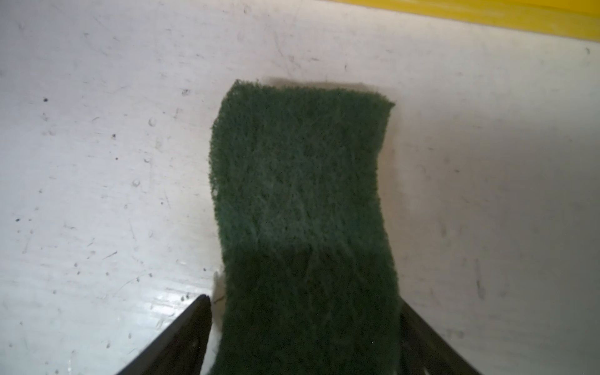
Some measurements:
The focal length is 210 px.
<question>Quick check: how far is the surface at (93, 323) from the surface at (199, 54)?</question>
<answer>13.2 cm.</answer>
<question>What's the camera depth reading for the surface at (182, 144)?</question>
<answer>10.4 cm.</answer>
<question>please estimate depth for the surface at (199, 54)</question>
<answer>10.6 cm.</answer>
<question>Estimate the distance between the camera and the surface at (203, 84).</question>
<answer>10.5 cm.</answer>
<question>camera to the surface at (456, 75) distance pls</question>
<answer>10.5 cm.</answer>
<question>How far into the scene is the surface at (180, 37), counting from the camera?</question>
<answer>10.7 cm.</answer>
